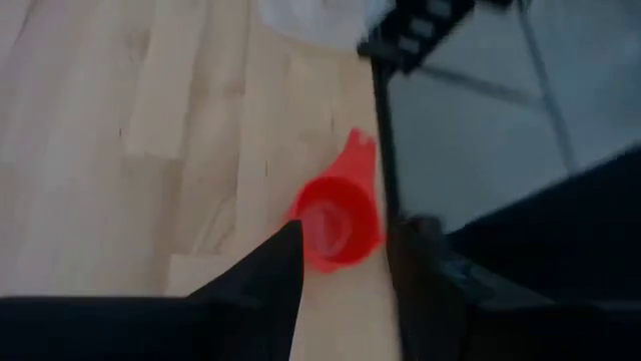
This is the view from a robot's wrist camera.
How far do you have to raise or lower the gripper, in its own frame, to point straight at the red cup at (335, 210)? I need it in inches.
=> 2.7in down.
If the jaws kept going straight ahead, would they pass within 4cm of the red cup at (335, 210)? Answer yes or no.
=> No.
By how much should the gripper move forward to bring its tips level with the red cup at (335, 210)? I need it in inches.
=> 6.9in.
